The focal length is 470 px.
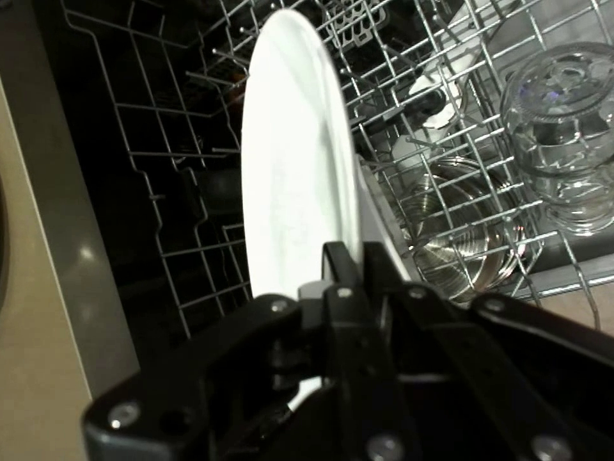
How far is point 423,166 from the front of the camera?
0.494m

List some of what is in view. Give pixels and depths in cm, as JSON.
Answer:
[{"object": "desk", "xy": [27, 384], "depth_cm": 31.6}]

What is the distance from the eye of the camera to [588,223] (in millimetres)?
392

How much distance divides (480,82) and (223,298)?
348mm

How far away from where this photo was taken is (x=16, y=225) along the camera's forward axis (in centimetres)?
30.1

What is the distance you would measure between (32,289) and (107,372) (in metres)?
0.075

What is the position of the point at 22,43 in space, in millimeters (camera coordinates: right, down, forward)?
(-200, -131, 316)

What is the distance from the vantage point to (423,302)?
0.126 meters

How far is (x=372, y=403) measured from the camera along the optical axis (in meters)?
0.080

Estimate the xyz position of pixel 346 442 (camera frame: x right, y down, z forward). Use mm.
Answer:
(6, 32, 71)

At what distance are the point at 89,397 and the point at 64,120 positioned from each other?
19.2cm

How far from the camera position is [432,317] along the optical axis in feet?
0.386

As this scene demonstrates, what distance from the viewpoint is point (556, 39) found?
0.421m

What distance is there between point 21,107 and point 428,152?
1.222 ft

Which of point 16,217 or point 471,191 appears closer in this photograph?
point 16,217

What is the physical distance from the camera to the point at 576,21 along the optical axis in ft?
1.363

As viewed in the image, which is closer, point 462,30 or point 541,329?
point 541,329

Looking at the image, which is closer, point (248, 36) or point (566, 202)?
point (566, 202)
